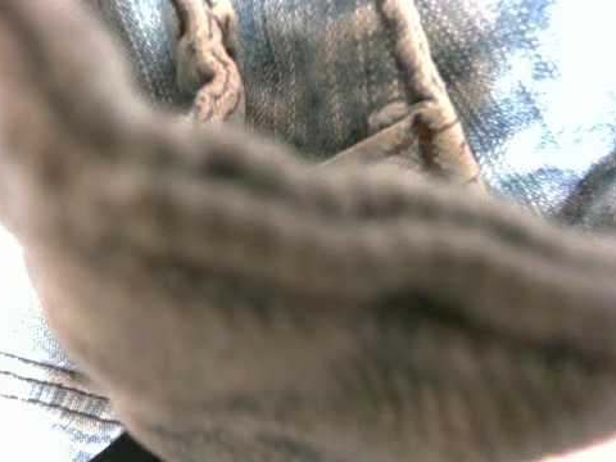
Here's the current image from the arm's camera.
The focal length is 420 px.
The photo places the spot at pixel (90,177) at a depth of 8.8 centimetres.
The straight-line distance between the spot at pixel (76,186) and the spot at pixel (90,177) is 0.4 centimetres.
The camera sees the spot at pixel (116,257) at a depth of 8.7 centimetres.
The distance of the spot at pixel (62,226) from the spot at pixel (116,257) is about 1.5 centimetres.
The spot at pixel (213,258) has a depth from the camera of 8.9 centimetres.
